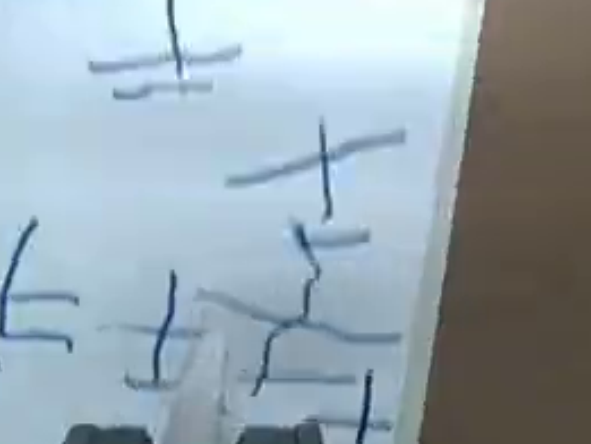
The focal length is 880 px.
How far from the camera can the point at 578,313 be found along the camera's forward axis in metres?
0.352

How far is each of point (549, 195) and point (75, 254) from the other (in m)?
0.185

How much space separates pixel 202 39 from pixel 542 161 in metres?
0.135

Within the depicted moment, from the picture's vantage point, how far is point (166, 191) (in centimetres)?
33.7

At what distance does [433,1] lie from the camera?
1.038 ft

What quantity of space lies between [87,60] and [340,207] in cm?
11.1

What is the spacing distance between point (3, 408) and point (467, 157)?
0.709ft

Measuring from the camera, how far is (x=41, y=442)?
0.369m

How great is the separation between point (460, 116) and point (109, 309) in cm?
15.7

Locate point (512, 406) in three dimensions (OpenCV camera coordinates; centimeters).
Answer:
(8.8, 7.5, 36.4)

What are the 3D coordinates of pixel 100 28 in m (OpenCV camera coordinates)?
(-0.072, -0.072, 0.319)

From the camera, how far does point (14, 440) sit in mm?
368

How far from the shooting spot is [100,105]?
1.074 ft

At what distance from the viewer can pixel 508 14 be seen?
12.56 inches

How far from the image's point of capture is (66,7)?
31.7 cm

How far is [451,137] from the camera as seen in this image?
331 millimetres

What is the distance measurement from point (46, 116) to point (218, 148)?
67 mm

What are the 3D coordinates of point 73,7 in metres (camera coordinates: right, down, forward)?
(-0.082, -0.079, 0.317)
